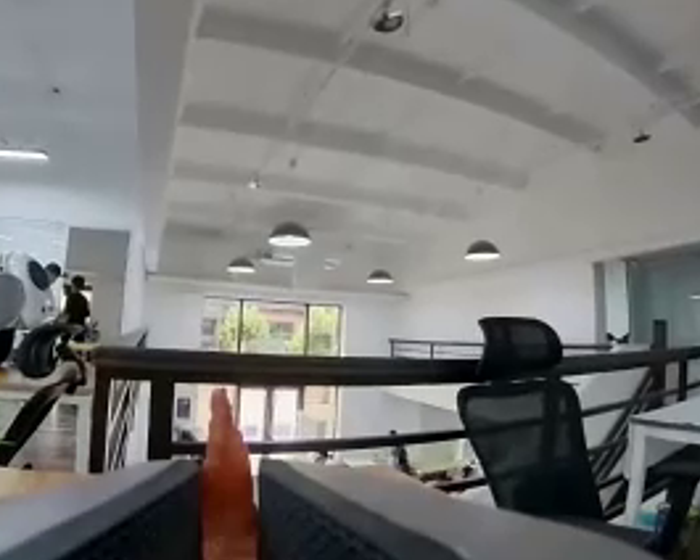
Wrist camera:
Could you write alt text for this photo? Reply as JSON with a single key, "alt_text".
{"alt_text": "View past a gripper on an upper floor of a bright white office, with a black railing, a mesh-backed seat, dome-shaped hanging lamps and a large window in the distance."}
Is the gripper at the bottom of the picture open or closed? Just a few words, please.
Partly open, with a gap
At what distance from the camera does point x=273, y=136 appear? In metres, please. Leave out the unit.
4.63
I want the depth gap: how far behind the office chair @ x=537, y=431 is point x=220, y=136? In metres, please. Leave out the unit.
3.52
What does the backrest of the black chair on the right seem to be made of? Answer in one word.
Mesh
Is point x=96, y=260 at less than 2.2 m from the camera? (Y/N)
N
